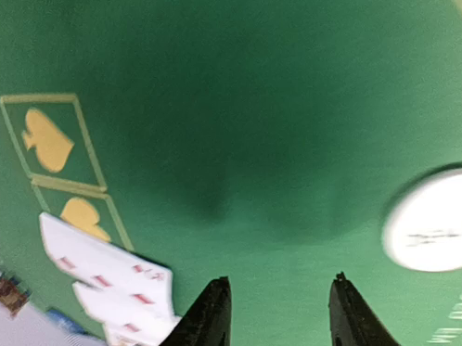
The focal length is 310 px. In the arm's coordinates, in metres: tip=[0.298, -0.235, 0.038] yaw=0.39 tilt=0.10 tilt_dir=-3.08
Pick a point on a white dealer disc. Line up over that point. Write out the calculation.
White dealer disc: pixel (460, 212)
Going straight down, the gripper lands at: (285, 247)
Error right in the picture ~ 0.061 m
Error up in the picture ~ 0.022 m
Picture right, in the arm's axes = (cos(yaw), sin(yaw)) = (cos(0.39), sin(0.39)) = (0.925, 0.380)
Picture up, in the arm's axes = (-sin(yaw), cos(yaw)) = (-0.380, 0.925)
Move = error right * picture right + error up * picture up = 0.061 * (0.925, 0.380) + 0.022 * (-0.380, 0.925) = (0.048, 0.044) m
New position = tip + move = (0.298, -0.235) + (0.048, 0.044) = (0.346, -0.191) m
Distance to move = sqrt(0.048**2 + 0.044**2) = 0.065 m
Lined up before moving (within 0.02 m)? 0.065 >= 0.02, so no
